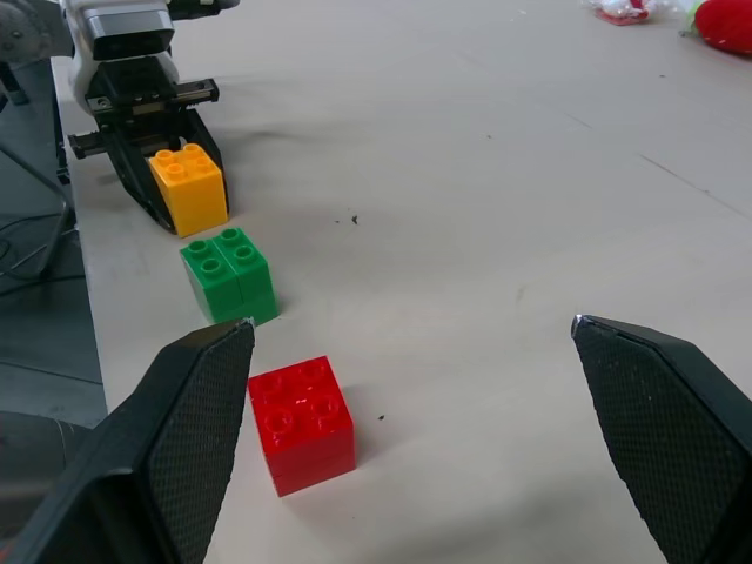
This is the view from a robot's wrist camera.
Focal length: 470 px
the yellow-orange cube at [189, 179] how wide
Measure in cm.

Edge to edge, the yellow-orange cube at [189, 179] spans 3.3 centimetres.

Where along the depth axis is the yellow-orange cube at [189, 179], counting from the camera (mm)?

Relative to the camera, the yellow-orange cube at [189, 179] sits at a depth of 251 millimetres.

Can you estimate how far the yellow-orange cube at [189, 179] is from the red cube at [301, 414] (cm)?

Straight-line distance, the red cube at [301, 414] to the yellow-orange cube at [189, 179]: 15.7 centimetres.

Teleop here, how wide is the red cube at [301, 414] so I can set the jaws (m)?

Edge to edge, the red cube at [301, 414] spans 0.029 metres.

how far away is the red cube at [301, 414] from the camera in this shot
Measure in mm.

In this image, the depth of the red cube at [301, 414] is roughly 156 millimetres.

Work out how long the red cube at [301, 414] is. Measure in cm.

The length of the red cube at [301, 414] is about 4.4 centimetres.

